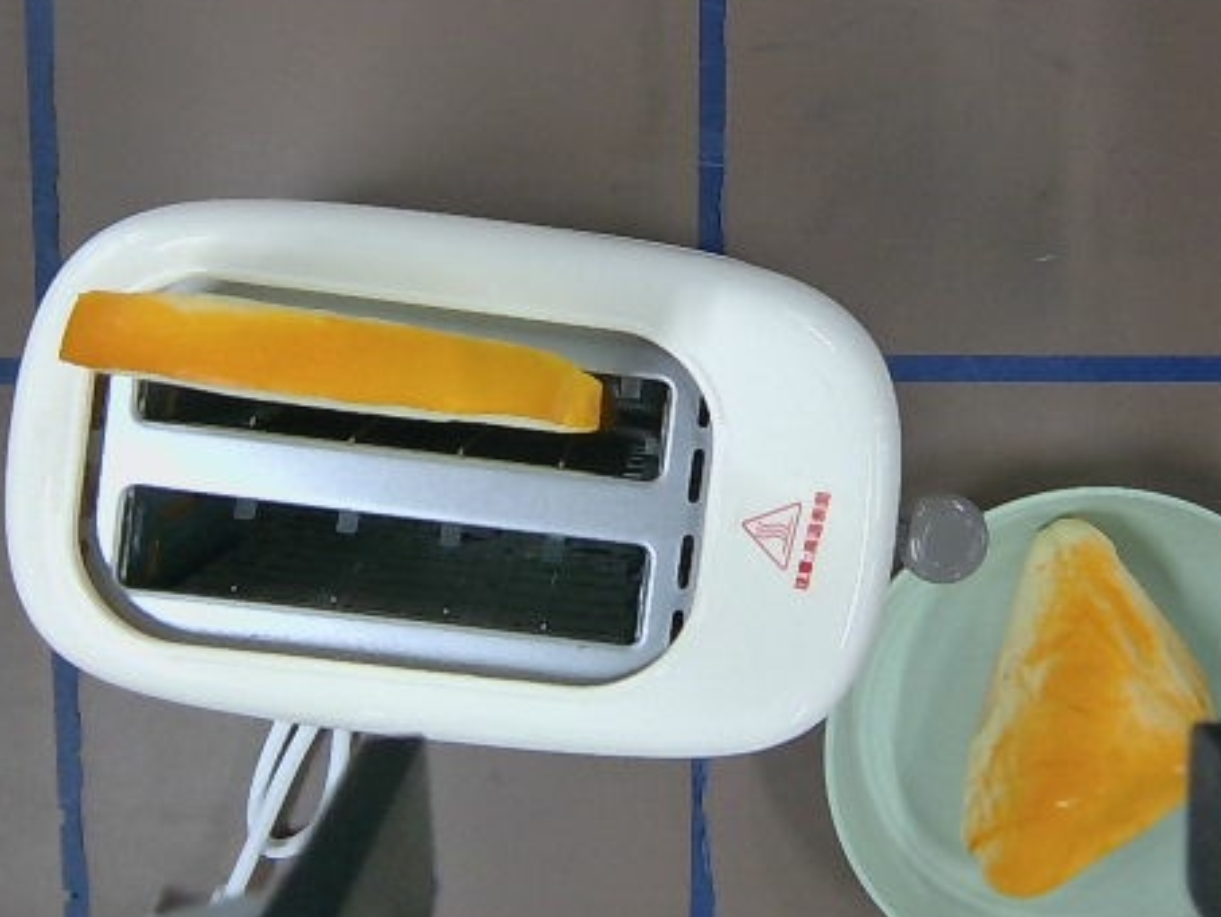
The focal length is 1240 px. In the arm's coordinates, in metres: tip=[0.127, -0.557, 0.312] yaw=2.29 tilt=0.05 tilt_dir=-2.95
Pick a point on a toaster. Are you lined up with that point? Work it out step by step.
Toaster: pixel (657, 584)
Spot straight below the gripper: (743, 513)
Error right in the image ≈ -0.021 m
Error up in the image ≈ -0.018 m
Image right, in the arm's axes = (cos(yaw), sin(yaw)) = (cos(2.29), sin(2.29)) = (-0.659, 0.752)
Image up, in the arm's axes = (-sin(yaw), cos(yaw)) = (-0.752, -0.659)
Move = error right × image right + error up × image up = -0.021 × (-0.659, 0.752) + (-0.018) × (-0.752, -0.659) = (0.027, -0.004) m
New position = tip + move = (0.127, -0.557) + (0.027, -0.004) = (0.154, -0.561) m
Length of the move = √(0.027² + (-0.004)²) = 0.027 m
Lined up (within 0.02 m)? 0.027 ≥ 0.02, so no
